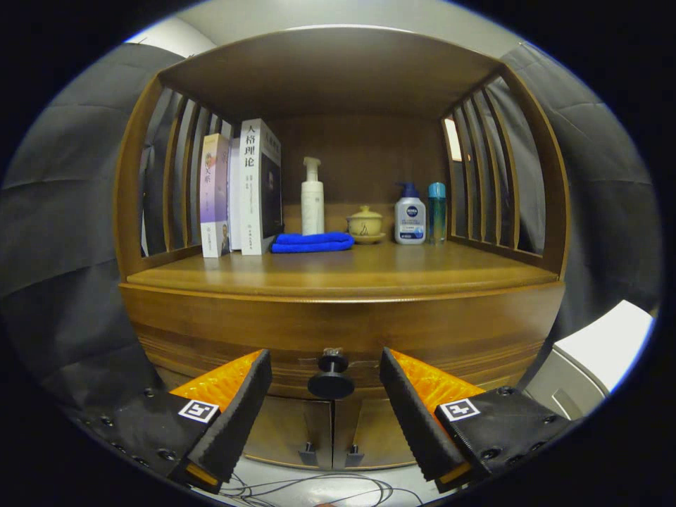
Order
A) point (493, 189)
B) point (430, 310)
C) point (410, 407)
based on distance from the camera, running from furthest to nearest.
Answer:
point (493, 189) > point (430, 310) > point (410, 407)

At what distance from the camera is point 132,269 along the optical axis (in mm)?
209

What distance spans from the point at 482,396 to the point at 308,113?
2.066 ft

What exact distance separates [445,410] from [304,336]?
147mm

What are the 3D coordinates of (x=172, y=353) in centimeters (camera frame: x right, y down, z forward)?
(-19.4, 13.2, 19.4)

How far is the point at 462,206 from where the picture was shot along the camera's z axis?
458 millimetres

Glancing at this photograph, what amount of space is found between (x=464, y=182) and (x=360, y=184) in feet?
0.769

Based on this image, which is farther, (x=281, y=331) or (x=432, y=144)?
(x=432, y=144)

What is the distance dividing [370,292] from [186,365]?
0.233 metres

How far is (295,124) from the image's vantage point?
484mm

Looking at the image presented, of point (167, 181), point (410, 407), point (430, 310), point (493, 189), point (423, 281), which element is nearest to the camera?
point (410, 407)

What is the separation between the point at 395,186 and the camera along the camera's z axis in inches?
19.93

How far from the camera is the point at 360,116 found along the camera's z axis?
0.479 metres

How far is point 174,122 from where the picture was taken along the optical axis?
0.827 ft

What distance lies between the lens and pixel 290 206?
0.508 metres

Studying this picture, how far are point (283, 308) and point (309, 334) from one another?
3.5 centimetres

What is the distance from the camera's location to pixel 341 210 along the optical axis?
51.7 centimetres

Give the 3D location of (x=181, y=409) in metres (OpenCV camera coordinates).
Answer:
(-0.060, 0.068, 0.052)

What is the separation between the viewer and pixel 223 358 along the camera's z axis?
7.59 inches

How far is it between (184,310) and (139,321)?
0.310 feet

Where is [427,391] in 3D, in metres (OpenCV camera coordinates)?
(0.045, 0.076, 0.086)

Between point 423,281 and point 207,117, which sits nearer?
point 423,281

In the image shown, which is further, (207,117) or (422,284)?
(207,117)
